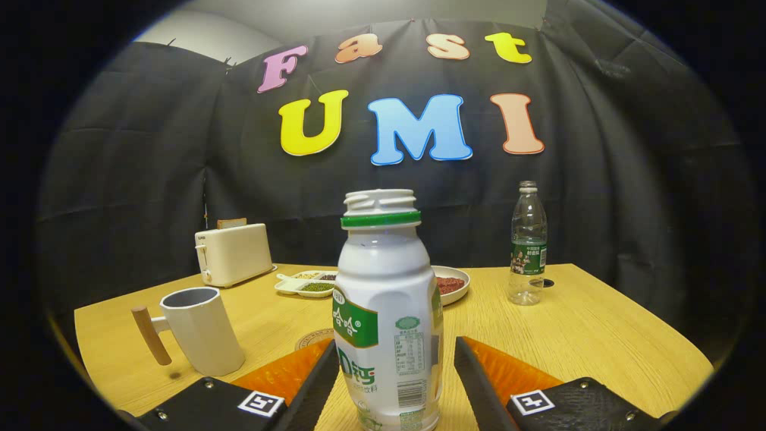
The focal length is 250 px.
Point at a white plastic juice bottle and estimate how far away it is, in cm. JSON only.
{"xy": [385, 312], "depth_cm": 10.2}
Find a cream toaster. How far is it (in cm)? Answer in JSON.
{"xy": [230, 247], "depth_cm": 58.6}
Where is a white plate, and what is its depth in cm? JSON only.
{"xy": [443, 272], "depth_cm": 53.4}
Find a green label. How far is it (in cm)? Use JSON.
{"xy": [355, 319], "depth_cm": 10.4}
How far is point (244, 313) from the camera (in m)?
0.399
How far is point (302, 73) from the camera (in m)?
0.865
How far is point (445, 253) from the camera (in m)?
0.866
